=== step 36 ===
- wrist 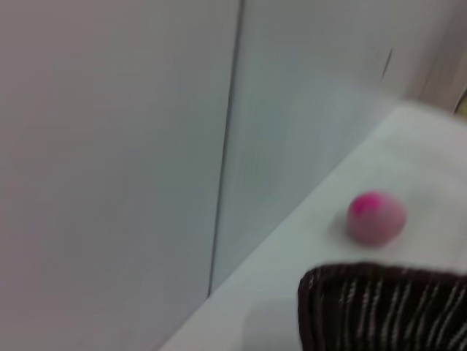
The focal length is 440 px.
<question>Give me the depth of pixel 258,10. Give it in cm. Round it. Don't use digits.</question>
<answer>Twenty-nine centimetres</answer>
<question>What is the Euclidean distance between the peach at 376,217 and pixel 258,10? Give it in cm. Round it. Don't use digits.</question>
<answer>Thirty centimetres</answer>
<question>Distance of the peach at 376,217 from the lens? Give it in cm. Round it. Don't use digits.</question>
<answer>Fifty-one centimetres</answer>
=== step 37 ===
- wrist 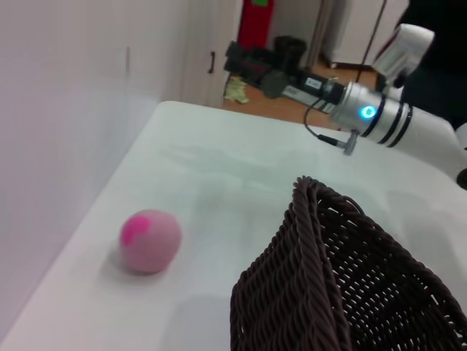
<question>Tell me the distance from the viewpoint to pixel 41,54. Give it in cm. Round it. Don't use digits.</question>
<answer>Thirty-five centimetres</answer>
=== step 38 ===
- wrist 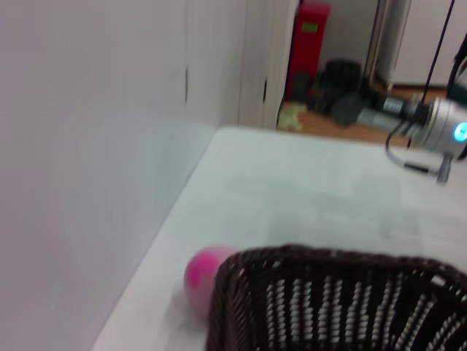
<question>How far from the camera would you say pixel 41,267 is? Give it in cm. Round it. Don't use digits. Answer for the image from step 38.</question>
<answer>Twenty-eight centimetres</answer>
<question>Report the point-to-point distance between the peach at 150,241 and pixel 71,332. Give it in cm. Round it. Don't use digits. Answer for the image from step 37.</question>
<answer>Eleven centimetres</answer>
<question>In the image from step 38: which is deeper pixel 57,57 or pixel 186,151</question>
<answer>Pixel 186,151</answer>
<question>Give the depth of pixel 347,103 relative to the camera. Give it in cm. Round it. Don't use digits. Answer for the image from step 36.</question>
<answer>Fifty-six centimetres</answer>
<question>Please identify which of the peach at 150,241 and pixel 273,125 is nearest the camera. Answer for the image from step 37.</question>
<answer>The peach at 150,241</answer>
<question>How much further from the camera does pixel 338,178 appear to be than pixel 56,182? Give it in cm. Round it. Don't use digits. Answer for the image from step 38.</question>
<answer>Thirty-six centimetres</answer>
